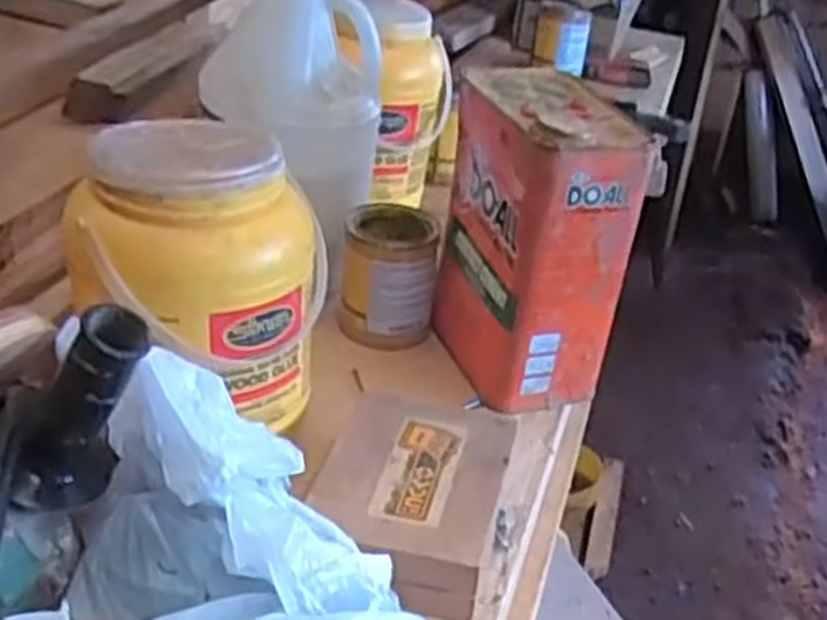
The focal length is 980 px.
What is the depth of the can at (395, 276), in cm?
86.9
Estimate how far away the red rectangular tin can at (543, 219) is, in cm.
82.3
